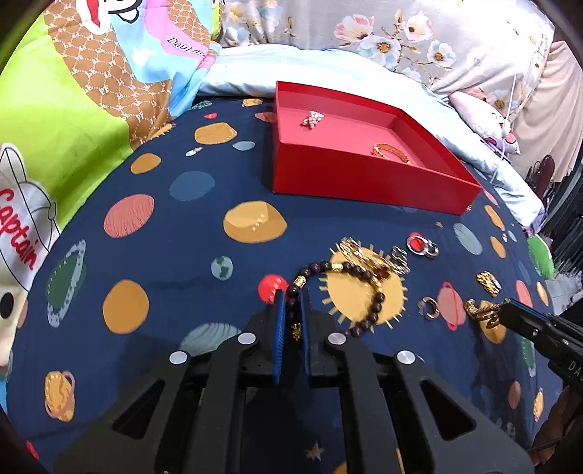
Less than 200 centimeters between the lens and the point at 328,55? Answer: Yes.
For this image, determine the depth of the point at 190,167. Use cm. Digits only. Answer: 19.7
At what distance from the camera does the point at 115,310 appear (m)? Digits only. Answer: 0.101
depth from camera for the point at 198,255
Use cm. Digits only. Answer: 13.8
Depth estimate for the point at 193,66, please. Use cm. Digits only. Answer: 30.2
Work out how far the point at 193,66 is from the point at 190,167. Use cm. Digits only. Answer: 28.9
